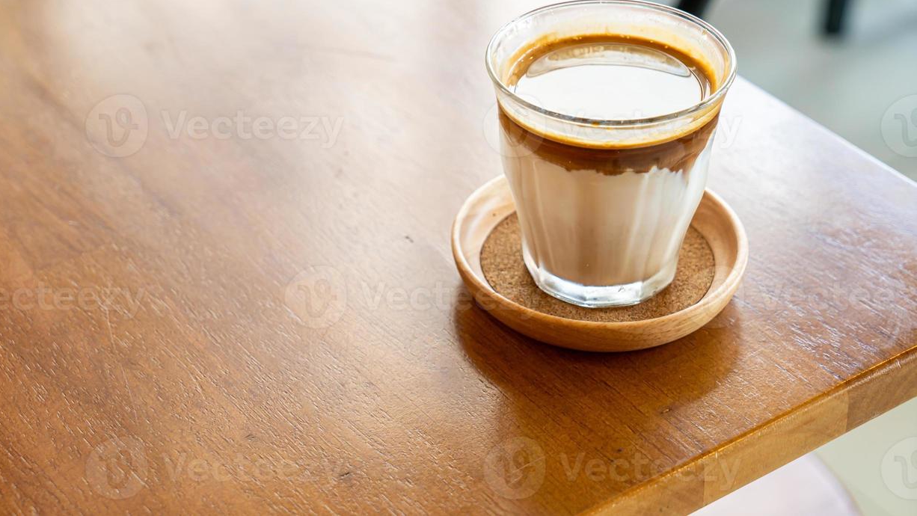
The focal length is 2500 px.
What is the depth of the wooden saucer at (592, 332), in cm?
92.5
